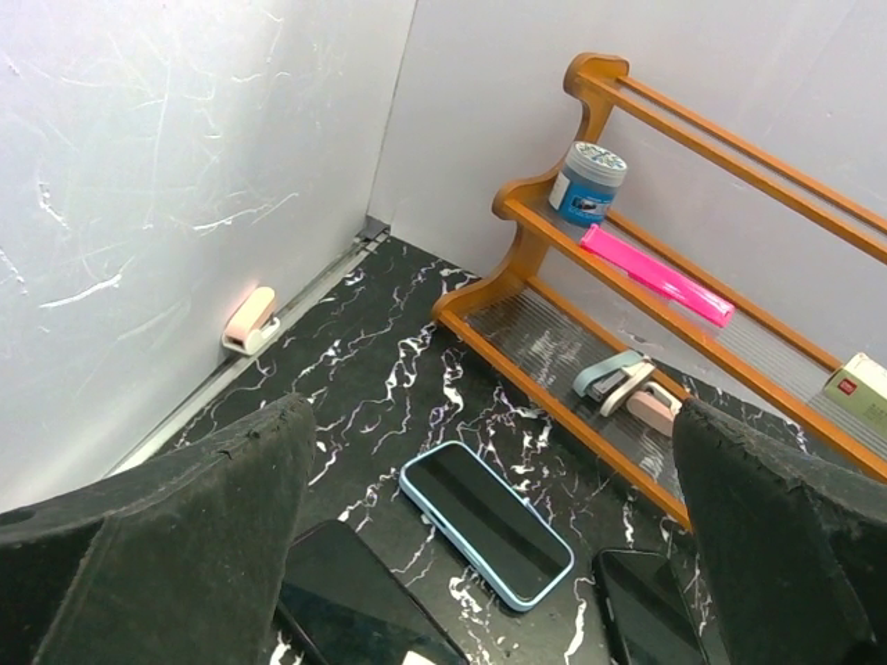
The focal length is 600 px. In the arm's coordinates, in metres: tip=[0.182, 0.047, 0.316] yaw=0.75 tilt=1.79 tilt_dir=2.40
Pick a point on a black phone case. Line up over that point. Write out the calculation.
Black phone case: at (298, 633)
Spot straight below the gripper: below the image
Error right in the image ≈ -0.026 m
Error up in the image ≈ 0.078 m
Image right, in the arm's axes = (cos(yaw), sin(yaw)) = (cos(0.75), sin(0.75)) = (0.732, 0.682)
Image up, in the arm's axes = (-sin(yaw), cos(yaw)) = (-0.682, 0.732)
Move = error right × image right + error up × image up = -0.026 × (0.732, 0.682) + 0.078 × (-0.682, 0.732) = (-0.072, 0.039) m
Target = tip + move = (0.182, 0.047) + (-0.072, 0.039) = (0.110, 0.086) m
Length of the move = √((-0.072)² + 0.039²) = 0.082 m
Lined up already (within 0.02 m)? 0.082 ≥ 0.02, so no
